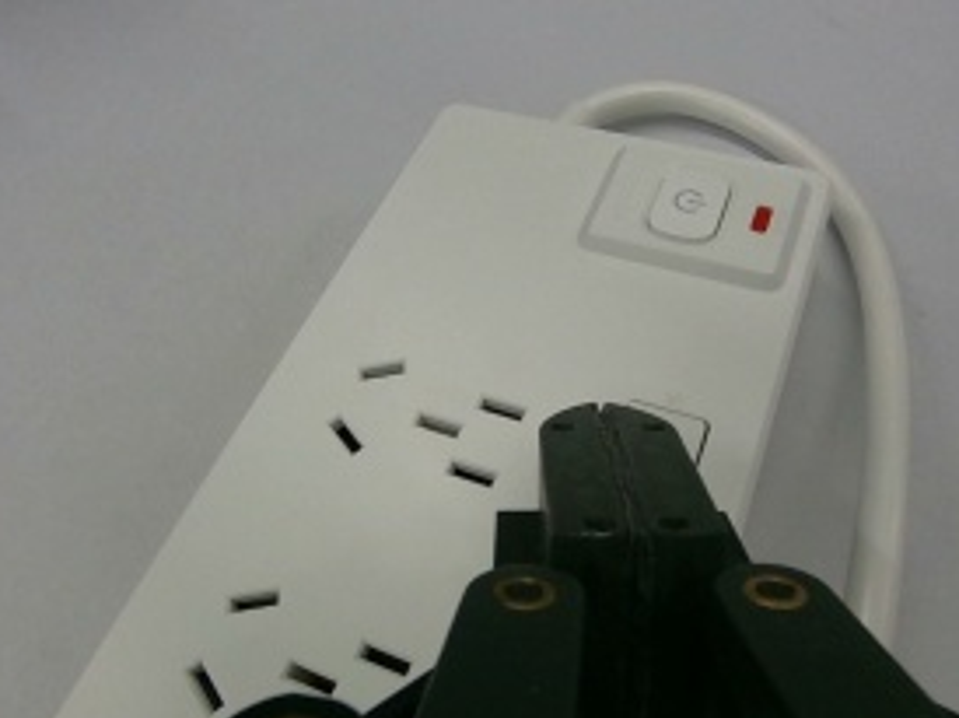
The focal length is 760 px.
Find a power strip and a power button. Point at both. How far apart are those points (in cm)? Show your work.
Power strip: pixel (579, 267), depth: about 14.2 cm
Power button: pixel (687, 208), depth: about 14.3 cm
Difference across the image: about 2.4 cm
Depth difference = 14.3 - 14.2 = 0.1 cm
Distance = sqrt(difference across the image^2 + depth difference^2) = sqrt(2.4^2 + 0.1^2) = 2.4 cm
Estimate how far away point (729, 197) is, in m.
0.145
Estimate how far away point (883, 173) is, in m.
0.180
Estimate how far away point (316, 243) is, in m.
0.186
